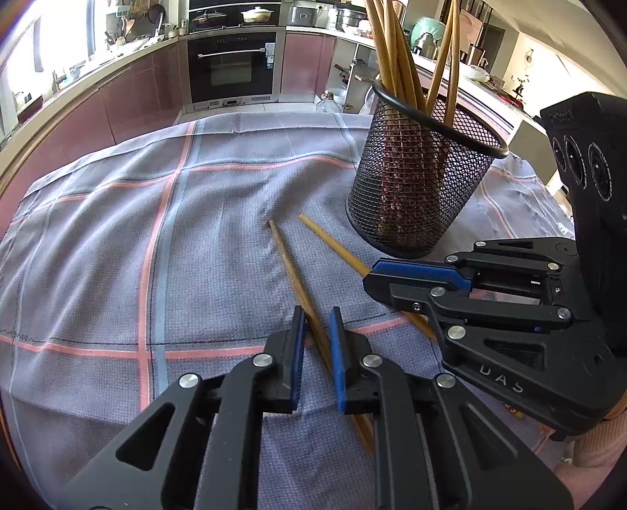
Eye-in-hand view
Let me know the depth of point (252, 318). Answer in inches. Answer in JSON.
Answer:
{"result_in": 4.8}
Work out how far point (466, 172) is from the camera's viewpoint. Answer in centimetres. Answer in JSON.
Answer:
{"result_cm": 10.3}
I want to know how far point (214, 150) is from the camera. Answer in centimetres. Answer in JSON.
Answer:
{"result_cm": 20.0}
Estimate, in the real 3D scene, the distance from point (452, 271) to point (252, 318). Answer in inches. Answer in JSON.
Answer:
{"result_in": 4.2}
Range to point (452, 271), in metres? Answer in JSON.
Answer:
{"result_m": 0.111}
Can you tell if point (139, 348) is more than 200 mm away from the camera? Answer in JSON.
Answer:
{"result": false}
